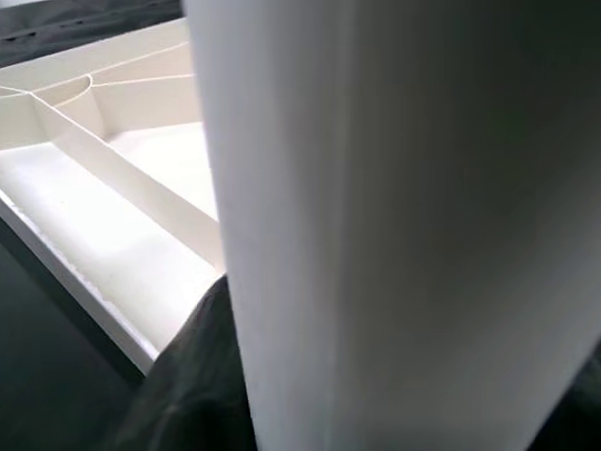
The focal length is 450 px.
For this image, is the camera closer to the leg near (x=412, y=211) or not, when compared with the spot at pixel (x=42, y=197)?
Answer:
Yes.
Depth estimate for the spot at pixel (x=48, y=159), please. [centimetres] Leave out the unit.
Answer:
26.7
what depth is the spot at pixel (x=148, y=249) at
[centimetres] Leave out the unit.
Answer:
19.8
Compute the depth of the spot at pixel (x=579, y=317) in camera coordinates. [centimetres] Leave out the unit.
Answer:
5.5
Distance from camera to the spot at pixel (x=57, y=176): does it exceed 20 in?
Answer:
No.
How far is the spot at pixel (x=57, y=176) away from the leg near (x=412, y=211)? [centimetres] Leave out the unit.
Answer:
25.0
